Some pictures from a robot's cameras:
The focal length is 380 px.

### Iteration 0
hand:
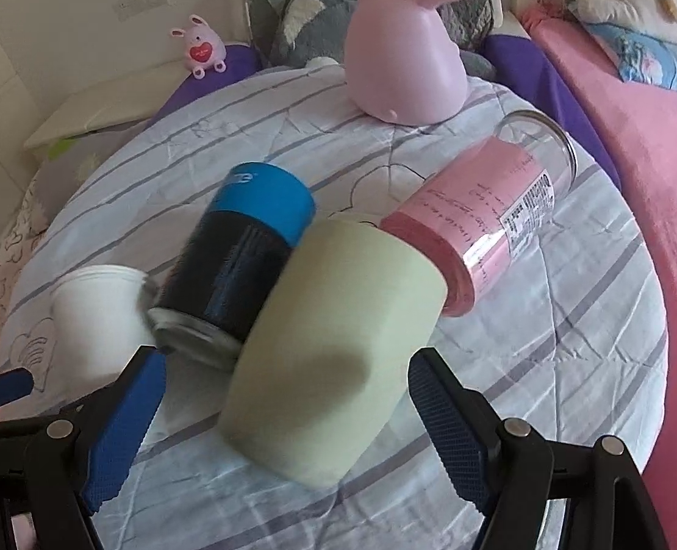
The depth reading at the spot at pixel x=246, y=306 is 0.18 m.
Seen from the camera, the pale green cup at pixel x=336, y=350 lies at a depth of 0.14 m.

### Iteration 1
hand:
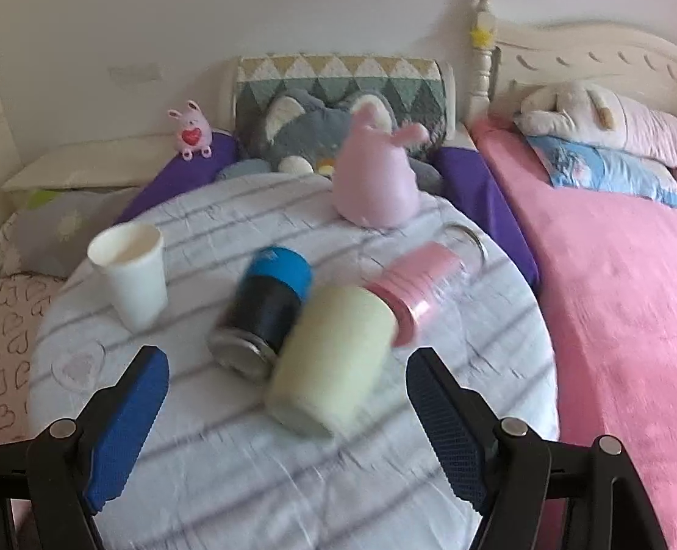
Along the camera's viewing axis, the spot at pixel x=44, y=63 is 1.12 m out.
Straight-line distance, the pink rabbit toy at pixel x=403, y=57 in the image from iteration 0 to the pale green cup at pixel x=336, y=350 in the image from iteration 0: 0.24 m.
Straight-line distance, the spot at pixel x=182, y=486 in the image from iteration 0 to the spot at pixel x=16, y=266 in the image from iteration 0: 1.28 m.
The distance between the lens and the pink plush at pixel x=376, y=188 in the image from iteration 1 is 0.44 m.
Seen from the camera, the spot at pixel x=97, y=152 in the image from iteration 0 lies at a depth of 0.93 m.
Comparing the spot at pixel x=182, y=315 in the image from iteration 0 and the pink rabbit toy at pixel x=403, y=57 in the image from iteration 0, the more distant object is the pink rabbit toy at pixel x=403, y=57 in the image from iteration 0.
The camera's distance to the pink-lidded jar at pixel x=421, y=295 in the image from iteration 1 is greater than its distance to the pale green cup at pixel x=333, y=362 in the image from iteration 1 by 0.05 m.
